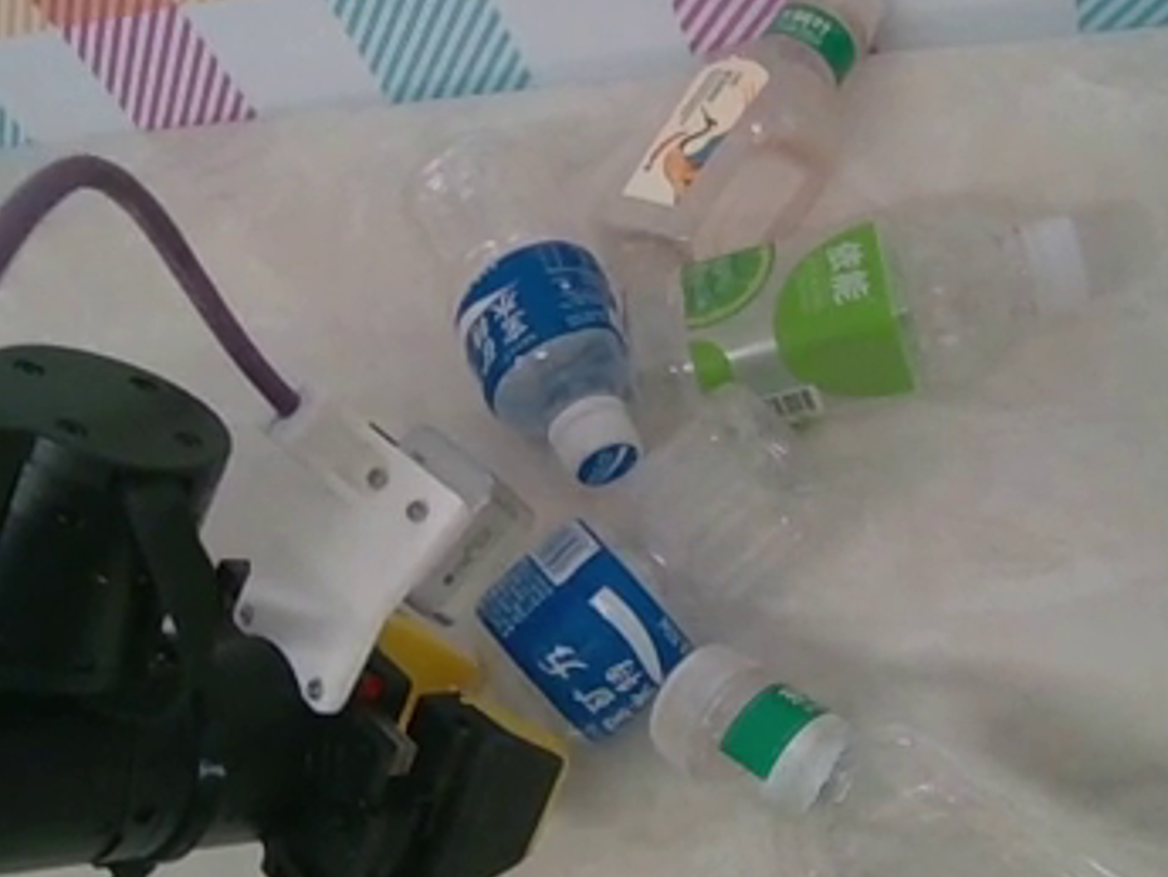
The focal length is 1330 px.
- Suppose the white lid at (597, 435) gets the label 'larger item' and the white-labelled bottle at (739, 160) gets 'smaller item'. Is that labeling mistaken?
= yes
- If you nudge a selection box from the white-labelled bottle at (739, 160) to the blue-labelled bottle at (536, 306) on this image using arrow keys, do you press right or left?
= left
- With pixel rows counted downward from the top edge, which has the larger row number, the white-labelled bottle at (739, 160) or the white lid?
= the white lid
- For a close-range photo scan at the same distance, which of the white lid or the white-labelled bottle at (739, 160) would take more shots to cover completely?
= the white-labelled bottle
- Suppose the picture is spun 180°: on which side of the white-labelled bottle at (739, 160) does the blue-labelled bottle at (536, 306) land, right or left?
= right
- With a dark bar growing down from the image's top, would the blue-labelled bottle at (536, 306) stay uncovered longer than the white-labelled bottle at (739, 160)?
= yes
